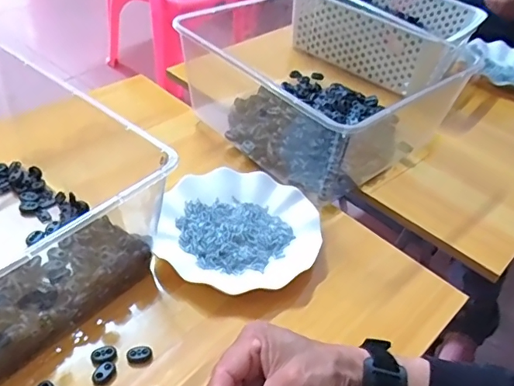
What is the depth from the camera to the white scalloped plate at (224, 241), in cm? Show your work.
Edges: (153, 239), (322, 238)
Real size across the view ≈ 19.2 cm
Size in pixels = √((322 - 153)² + (239 - 238)²) = 169 px
Focal length ≈ 480 px
Depth = focal length × real size / size in pixels = 480 × 19.2 / 169 = 54.5 cm
